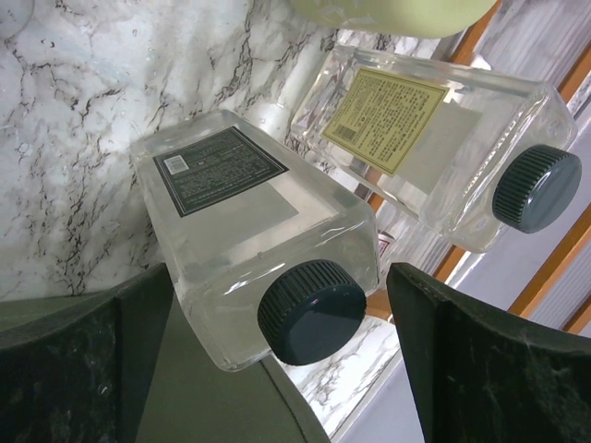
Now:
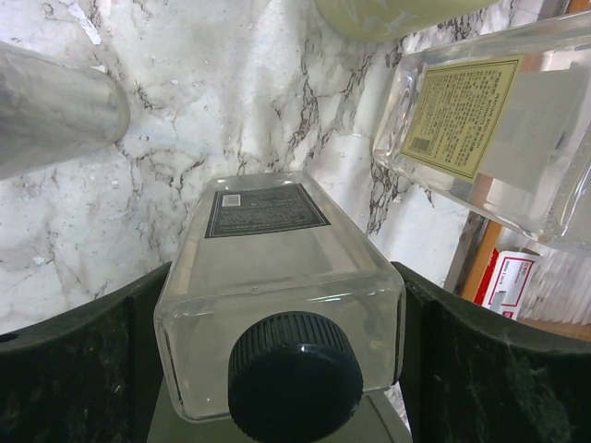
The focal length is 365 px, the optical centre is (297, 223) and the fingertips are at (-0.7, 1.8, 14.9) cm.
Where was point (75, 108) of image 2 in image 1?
out of view
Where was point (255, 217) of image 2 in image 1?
[213, 179]
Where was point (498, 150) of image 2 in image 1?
[412, 156]
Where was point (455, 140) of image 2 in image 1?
[381, 138]
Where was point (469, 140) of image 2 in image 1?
[393, 142]
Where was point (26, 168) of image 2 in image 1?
out of view
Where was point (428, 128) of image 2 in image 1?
[354, 120]
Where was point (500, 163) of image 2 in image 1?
[411, 166]
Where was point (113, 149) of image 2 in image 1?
[1, 44]
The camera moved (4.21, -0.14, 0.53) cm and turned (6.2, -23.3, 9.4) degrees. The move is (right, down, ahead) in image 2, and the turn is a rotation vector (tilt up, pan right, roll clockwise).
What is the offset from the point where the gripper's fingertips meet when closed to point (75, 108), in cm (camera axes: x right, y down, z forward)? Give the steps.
In image 1: out of view, so can't triangulate
Depth by eye ≈ 14.5 cm
Right of the camera ≈ -9.0 cm
Down from the camera ≈ -4.6 cm
From the fingertips = (right, down, depth) − fingertips = (-9.0, -4.6, 14.5) − (-0.7, 1.8, 14.9) = (-8.3, -6.4, -0.4) cm
Between the fingers? no
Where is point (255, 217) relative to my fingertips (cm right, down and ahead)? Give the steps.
In image 1: (213, 179)
Lens distortion: small
With the camera's turn undone = (213, 179) rotated by (-6.2, 23.3, -9.4) degrees = (360, 221)
Disparity in x = 360 − 255 = 105 px
Pixels from centre = 360 − 297 = 63 px
Depth = (focal length × move right − pixels from centre × move ahead) / disparity = (365 × 4.21 − 63 × 0.53) / 105 = (1536.65 − 33.39) / 105 = 1503.26 / 105 = 14.3 cm
Right of the camera = (x − centre x) × depth / focal length = (255 − 297) × 14.3 / 365 = -1.6 cm
Down from the camera = (y − centre y) × depth / focal length = (217 − 223) × 14.3 / 365 = -0.2 cm
From the fingertips = (right, down, depth) − fingertips = (-1.6, -0.2, 14.3) − (-0.7, 1.8, 14.9) = (-0.9, -2.0, -0.6) cm
Between the fingers? maybe
